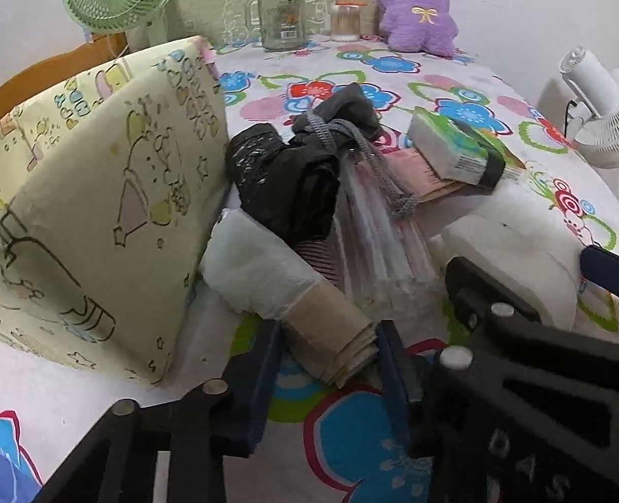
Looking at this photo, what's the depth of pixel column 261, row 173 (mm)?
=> 159mm
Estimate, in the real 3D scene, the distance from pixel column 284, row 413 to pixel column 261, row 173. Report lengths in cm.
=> 11.6cm
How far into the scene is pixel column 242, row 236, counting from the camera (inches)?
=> 5.4in
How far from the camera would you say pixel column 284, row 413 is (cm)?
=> 10.8cm
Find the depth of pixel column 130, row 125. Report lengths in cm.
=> 8.5cm
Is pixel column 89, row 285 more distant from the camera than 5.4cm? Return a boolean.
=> true
